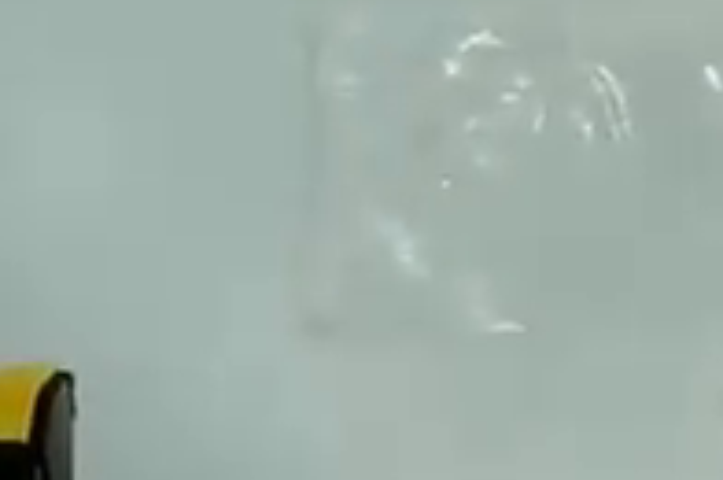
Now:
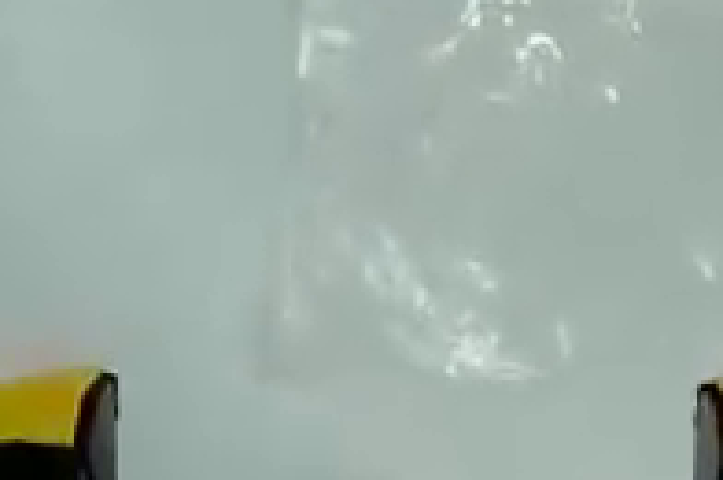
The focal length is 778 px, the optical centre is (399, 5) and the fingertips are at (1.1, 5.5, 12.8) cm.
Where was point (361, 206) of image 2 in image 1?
[377, 232]
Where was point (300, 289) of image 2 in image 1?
[327, 306]
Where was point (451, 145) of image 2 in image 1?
[451, 176]
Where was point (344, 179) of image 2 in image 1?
[361, 208]
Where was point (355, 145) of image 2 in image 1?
[368, 177]
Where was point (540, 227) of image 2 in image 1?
[530, 234]
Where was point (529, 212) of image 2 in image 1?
[520, 222]
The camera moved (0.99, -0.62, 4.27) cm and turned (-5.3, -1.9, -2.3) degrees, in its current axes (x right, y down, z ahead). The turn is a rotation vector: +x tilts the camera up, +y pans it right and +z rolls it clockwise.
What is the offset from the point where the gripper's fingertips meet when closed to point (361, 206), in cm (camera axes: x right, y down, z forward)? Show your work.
Match in image 1: (377, 232)
Lens distortion: small
Corrected for the turn = (377, 232) rotated by (5.3, 1.9, 2.3) degrees = (396, 155)
Parallax in y = 155 - 206 = -51 px
Pixels from centre = 155 - 5 = 150 px
Depth = (focal length · move down - pixels from centre · move ahead) / parallax = (778 · (-0.62) - 150 · 4.27) / (-51) = (-482.36 - 640.5) / (-51) = -1122.86 / (-51) = 22.0 cm
Right of the camera = (x - centre x) · depth / focal length = (361 - 399) · 22.0 / 778 = -1.1 cm
Down from the camera = (y - centre y) · depth / focal length = (206 - 5) · 22.0 / 778 = 5.7 cm
From the fingertips = (right, down, depth) - fingertips = (-1.1, 5.7, 22.0) - (1.1, 5.5, 12.8) = (-2.2, 0.2, 9.2) cm
If I closed now, would that point be between the fingertips? no
